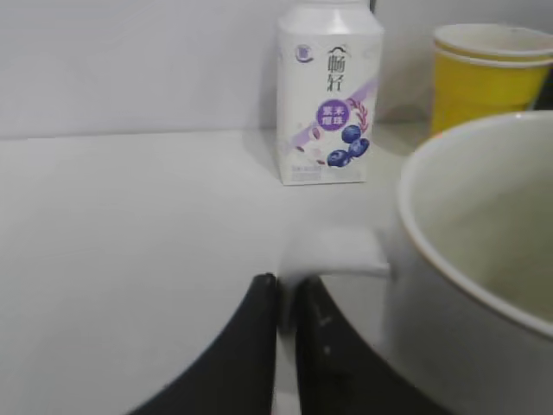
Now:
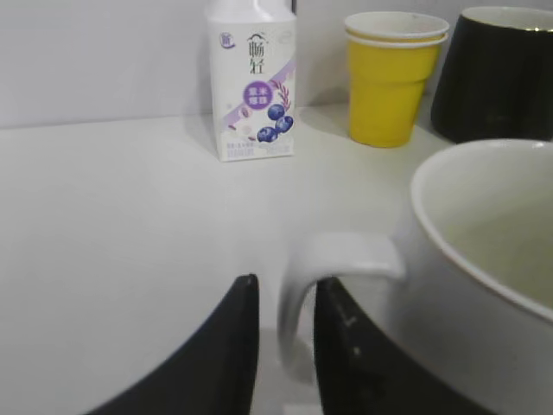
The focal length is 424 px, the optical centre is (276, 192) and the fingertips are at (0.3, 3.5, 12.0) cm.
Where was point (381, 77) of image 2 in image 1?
[474, 99]
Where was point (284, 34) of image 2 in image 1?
[369, 48]
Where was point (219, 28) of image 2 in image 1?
[297, 40]
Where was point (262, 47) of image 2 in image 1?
[343, 61]
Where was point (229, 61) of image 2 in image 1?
[304, 77]
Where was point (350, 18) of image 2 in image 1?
[441, 30]
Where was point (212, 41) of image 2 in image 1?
[286, 54]
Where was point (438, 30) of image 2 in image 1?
[543, 50]
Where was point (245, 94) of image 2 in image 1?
[319, 113]
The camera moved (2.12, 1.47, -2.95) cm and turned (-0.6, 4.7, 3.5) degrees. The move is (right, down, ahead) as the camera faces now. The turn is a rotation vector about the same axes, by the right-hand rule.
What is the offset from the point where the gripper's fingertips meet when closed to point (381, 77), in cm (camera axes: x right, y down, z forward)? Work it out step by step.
Match in image 1: (474, 99)
Lens distortion: small
Corrected for the turn = (474, 99) rotated by (0.6, -4.7, -3.5) degrees = (428, 87)
Disparity in x = 428 - 381 = 47 px
Pixels from centre = 428 - 276 = 152 px
Depth = (focal length * move right - pixels from centre * move ahead) / disparity = (424 * 2.12 - 152 * (-2.95)) / 47 = (898.88 - (-448.4)) / 47 = 1347.28 / 47 = 28.7 cm
Right of the camera = (x - centre x) * depth / focal length = (381 - 276) * 28.7 / 424 = 7.1 cm
Down from the camera = (y - centre y) * depth / focal length = (77 - 192) * 28.7 / 424 = -7.8 cm
From the fingertips = (right, down, depth) - fingertips = (7.1, -7.8, 28.7) - (0.3, 3.5, 12.0) = (6.8, -11.3, 16.7) cm
Between the fingers? no
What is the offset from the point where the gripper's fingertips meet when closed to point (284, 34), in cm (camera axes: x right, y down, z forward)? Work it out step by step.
Match in image 1: (369, 48)
Lens distortion: small
Corrected for the turn = (369, 48) rotated by (0.6, -4.7, -3.5) degrees = (324, 41)
Disparity in x = 324 - 284 = 40 px
Pixels from centre = 324 - 276 = 48 px
Depth = (focal length * move right - pixels from centre * move ahead) / disparity = (424 * 2.12 - 48 * (-2.95)) / 40 = (898.88 - (-141.6)) / 40 = 1040.48 / 40 = 26.0 cm
Right of the camera = (x - centre x) * depth / focal length = (284 - 276) * 26.0 / 424 = 0.5 cm
Down from the camera = (y - centre y) * depth / focal length = (34 - 192) * 26.0 / 424 = -9.7 cm
From the fingertips = (right, down, depth) - fingertips = (0.5, -9.7, 26.0) - (0.3, 3.5, 12.0) = (0.2, -13.2, 14.0) cm
Between the fingers? no
